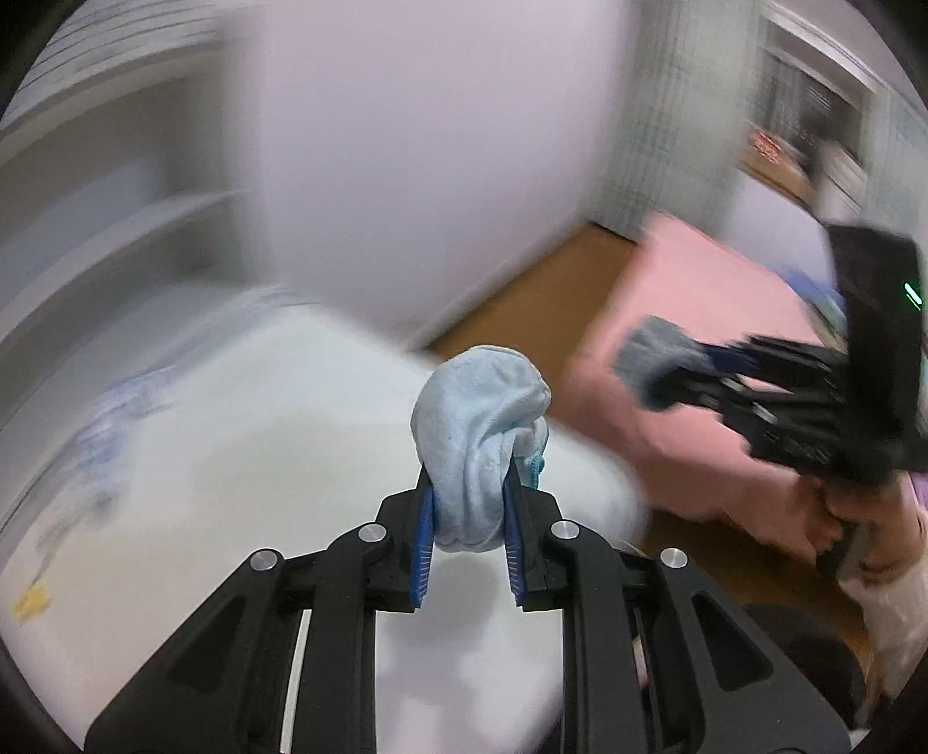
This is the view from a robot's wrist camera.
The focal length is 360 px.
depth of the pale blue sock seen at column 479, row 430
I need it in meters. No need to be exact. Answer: 0.11 m
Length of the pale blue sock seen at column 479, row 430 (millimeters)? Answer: 69 mm
